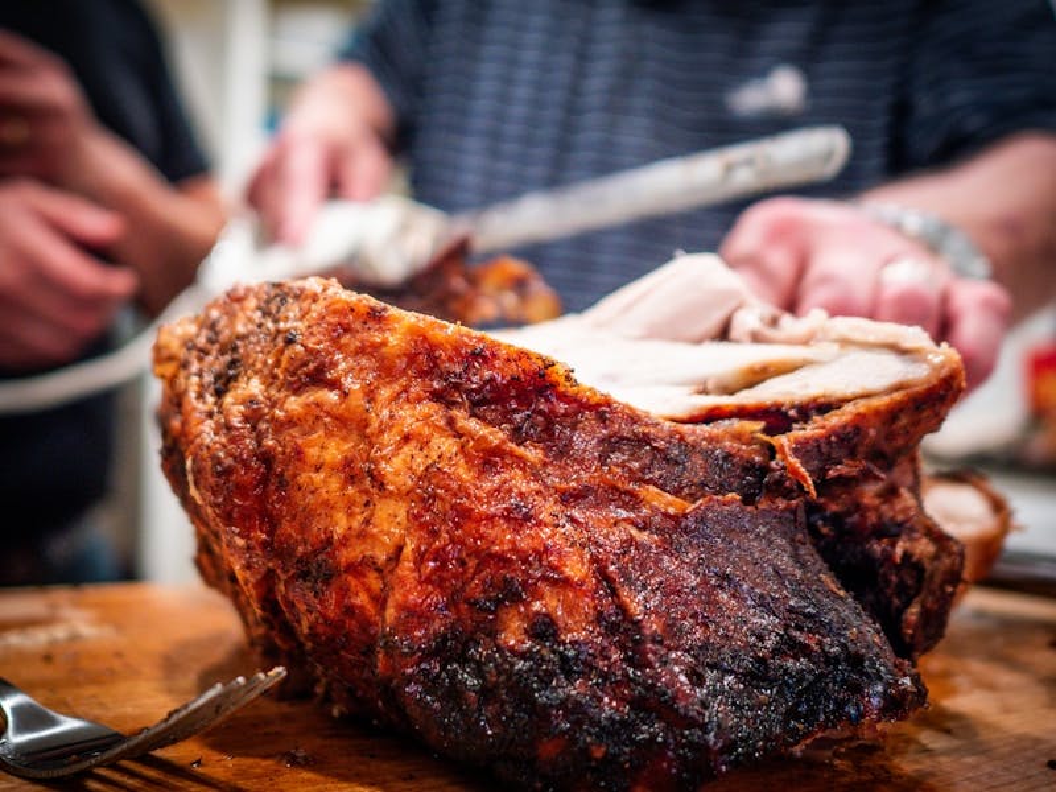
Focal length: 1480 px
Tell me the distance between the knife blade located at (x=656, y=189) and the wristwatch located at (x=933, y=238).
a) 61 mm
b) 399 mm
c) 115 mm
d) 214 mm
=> c
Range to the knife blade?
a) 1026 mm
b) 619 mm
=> b
